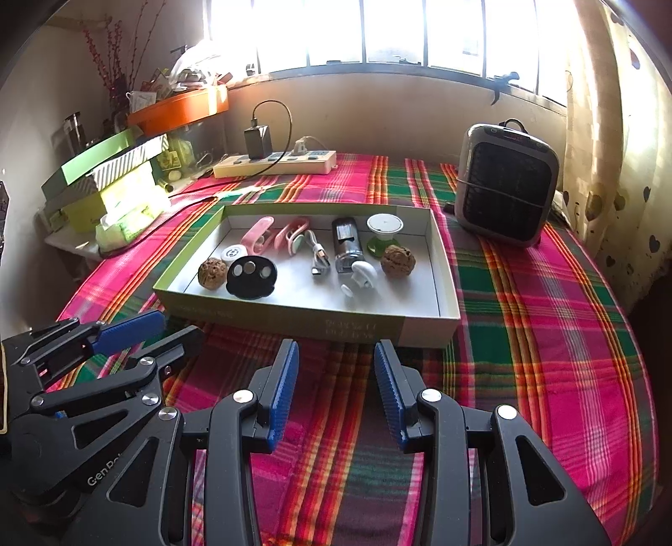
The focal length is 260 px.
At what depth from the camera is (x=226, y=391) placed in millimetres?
157

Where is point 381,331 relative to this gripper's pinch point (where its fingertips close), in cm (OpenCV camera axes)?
(3.0, -0.4, 3.5)

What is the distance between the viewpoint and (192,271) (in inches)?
9.29

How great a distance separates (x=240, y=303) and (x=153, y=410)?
0.105 m

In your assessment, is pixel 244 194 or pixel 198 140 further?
pixel 198 140

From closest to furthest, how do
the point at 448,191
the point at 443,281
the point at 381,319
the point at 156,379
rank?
the point at 156,379, the point at 381,319, the point at 443,281, the point at 448,191

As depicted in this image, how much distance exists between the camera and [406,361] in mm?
169

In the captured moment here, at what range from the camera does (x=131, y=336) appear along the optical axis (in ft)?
0.400

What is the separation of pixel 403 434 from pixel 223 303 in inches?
5.83

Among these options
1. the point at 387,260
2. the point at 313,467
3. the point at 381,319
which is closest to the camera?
the point at 313,467

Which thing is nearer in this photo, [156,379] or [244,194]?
[156,379]

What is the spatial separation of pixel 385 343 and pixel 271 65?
0.709 m

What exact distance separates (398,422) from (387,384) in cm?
1.9

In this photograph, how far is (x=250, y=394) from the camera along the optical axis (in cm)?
7.8

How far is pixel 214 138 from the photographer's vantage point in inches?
22.09

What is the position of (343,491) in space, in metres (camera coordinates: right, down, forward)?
(0.005, 0.116, 0.109)

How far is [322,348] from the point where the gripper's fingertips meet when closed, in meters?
0.053

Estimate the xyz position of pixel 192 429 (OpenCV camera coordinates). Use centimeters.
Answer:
(-4.5, 4.6, 6.3)

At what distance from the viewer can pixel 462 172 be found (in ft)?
0.806

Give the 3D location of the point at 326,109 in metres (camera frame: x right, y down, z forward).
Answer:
(-0.019, -0.413, 0.521)

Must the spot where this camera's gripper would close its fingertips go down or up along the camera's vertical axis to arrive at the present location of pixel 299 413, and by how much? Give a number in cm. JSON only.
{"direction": "down", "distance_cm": 4.6}

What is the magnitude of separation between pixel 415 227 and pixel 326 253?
0.100 m

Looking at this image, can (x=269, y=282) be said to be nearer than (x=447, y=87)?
Yes

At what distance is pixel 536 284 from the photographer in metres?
0.211

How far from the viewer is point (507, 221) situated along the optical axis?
0.235 m

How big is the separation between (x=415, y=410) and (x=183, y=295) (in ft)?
0.589

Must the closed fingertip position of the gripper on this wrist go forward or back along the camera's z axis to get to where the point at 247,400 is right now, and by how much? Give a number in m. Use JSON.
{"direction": "back", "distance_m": 0.055}
